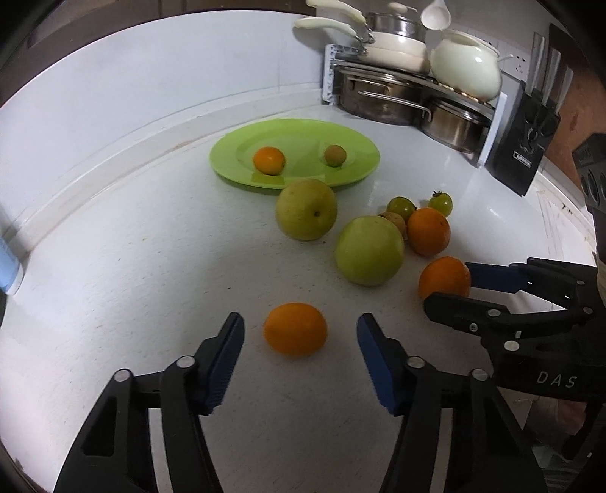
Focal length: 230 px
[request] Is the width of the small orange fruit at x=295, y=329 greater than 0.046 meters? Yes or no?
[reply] no
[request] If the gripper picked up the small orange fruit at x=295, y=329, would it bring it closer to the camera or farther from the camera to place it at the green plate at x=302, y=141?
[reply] farther
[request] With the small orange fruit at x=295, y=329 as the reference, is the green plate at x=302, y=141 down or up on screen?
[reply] up
